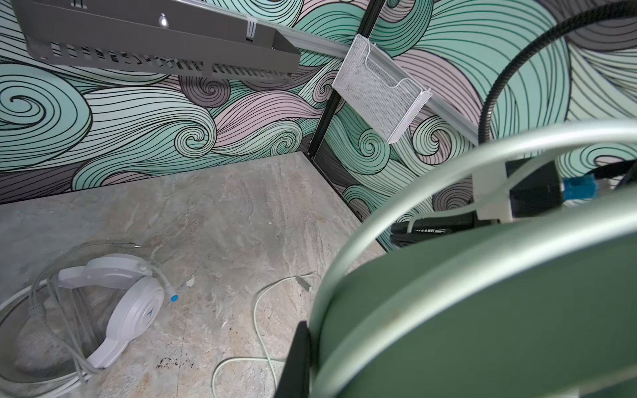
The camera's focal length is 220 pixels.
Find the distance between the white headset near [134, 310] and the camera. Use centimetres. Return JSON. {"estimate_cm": 35.0}
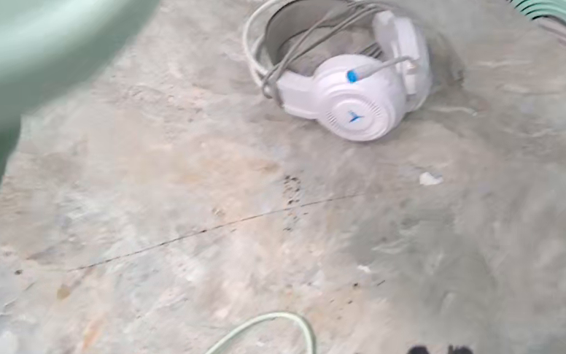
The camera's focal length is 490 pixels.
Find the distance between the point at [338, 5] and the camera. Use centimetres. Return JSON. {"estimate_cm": 61.1}
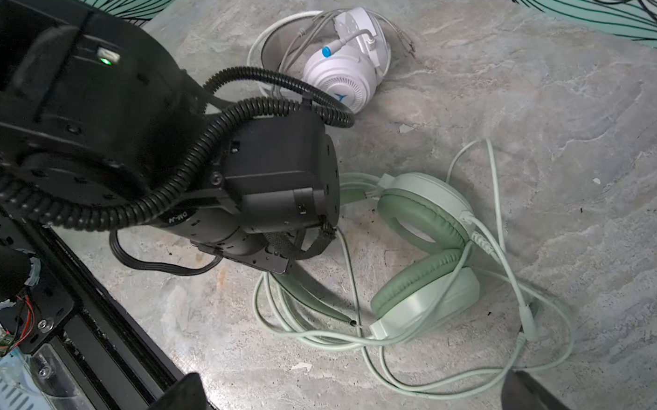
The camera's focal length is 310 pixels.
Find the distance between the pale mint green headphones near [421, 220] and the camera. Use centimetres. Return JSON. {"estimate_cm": 31.2}
